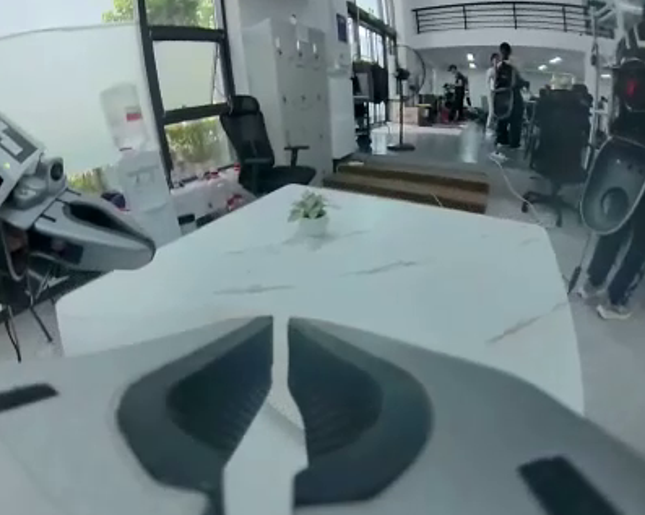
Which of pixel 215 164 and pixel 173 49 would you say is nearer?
pixel 173 49

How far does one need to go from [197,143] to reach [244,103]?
858 mm

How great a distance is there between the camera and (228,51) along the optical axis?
1.865 meters

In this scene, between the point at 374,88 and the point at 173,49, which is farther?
the point at 374,88

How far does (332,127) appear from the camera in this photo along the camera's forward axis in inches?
104.79

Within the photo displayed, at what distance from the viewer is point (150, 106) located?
1533 millimetres

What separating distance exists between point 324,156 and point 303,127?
1.699ft

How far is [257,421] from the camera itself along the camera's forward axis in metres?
0.216

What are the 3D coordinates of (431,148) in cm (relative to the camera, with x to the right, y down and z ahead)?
(164.3, -150.8, 324.1)

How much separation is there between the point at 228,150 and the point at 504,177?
312.5cm

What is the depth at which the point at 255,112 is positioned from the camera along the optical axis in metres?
1.793

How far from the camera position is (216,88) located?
80.91 inches

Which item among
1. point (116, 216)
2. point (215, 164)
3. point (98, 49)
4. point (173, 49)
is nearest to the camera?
point (116, 216)

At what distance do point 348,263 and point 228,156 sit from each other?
2.681 meters

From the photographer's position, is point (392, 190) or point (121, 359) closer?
point (121, 359)

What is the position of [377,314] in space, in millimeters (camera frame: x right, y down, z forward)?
(71, 74, 322)

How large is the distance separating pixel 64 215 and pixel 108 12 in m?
2.551

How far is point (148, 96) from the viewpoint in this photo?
1.486 m

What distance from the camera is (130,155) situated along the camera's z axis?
121.3 cm

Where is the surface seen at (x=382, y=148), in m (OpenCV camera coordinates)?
(0.904, -1.520, 3.260)

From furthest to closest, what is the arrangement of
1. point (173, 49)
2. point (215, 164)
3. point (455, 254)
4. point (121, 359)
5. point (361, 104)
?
point (361, 104)
point (215, 164)
point (173, 49)
point (455, 254)
point (121, 359)

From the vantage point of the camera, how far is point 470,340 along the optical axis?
0.276 meters

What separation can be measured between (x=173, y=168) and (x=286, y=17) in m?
2.262
